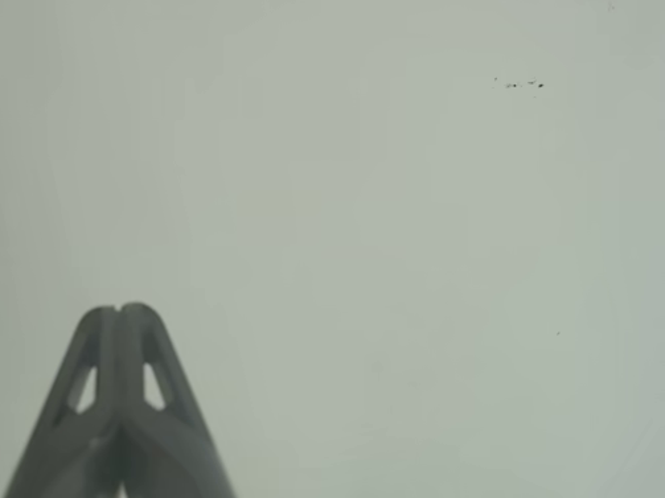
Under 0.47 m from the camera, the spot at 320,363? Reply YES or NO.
NO
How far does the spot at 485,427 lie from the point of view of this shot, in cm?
about 90.9 cm
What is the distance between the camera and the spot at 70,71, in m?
about 0.550 m
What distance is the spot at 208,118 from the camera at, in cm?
about 60.9 cm
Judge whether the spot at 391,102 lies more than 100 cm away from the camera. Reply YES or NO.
NO
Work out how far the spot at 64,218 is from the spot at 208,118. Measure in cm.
about 17.8 cm
